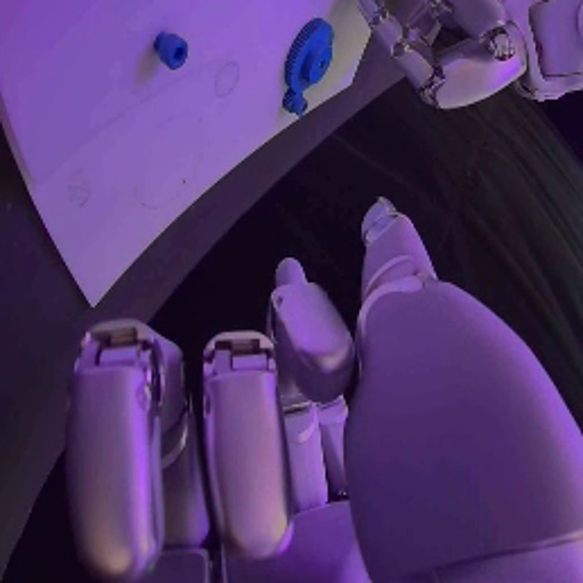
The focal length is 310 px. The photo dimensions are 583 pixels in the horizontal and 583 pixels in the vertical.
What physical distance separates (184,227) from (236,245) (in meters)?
0.11

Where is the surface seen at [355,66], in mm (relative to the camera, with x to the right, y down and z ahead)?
(76, -253, 380)

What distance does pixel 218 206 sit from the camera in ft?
1.09

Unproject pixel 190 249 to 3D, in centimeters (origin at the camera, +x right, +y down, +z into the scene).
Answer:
(-11.2, -3.7, 33.5)

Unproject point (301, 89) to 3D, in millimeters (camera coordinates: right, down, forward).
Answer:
(3, -160, 282)

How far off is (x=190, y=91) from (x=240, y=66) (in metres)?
0.05

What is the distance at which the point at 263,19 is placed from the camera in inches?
7.68

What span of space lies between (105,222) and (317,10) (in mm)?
219

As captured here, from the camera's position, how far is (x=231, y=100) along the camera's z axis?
0.763 ft

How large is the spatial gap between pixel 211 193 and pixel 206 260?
0.306ft

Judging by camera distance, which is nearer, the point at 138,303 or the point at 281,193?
the point at 138,303

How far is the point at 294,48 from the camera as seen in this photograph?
9.66 inches

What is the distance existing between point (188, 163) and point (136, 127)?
0.07 metres

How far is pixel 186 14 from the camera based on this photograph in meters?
0.14

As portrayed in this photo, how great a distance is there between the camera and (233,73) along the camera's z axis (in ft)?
0.70

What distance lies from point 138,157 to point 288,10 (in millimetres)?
140

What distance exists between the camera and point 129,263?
0.805 feet

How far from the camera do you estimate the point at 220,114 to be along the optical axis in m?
0.23

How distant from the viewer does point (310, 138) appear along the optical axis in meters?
0.45
